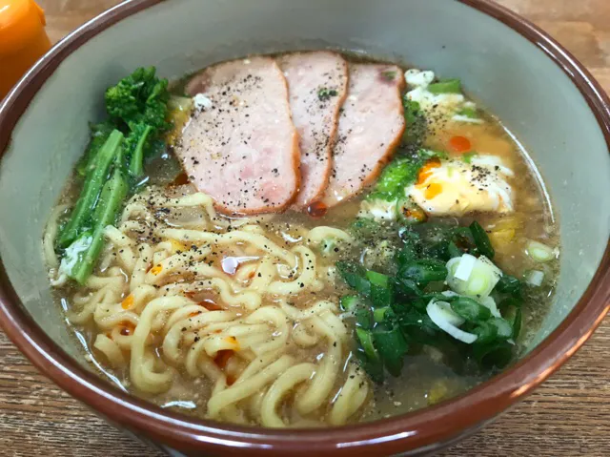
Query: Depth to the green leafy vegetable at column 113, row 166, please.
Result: 27.8 cm
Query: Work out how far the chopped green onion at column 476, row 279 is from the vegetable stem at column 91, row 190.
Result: 12.2 cm
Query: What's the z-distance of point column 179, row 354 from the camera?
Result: 23.9 cm
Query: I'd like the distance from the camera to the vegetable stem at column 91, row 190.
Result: 27.2 cm
